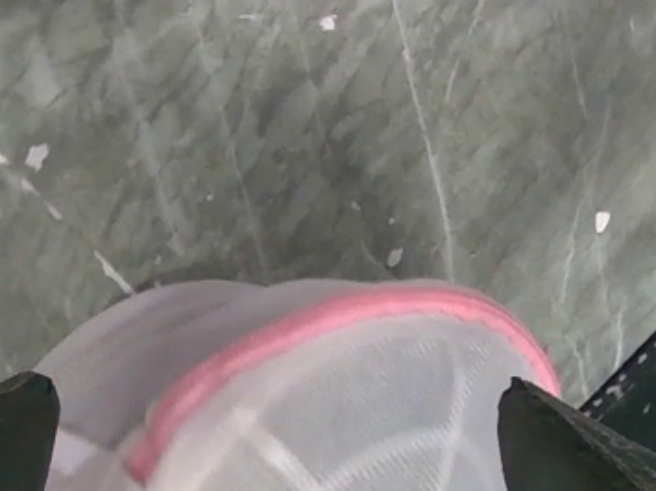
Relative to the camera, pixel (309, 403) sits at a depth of 18.2 cm.
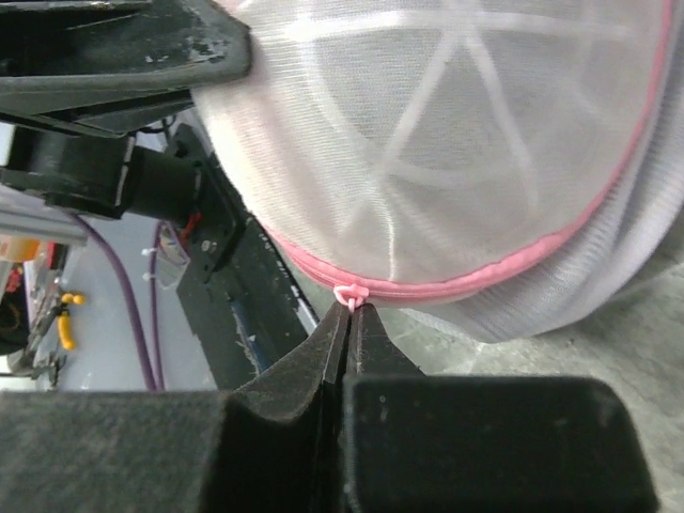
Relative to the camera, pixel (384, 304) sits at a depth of 14.7 cm.
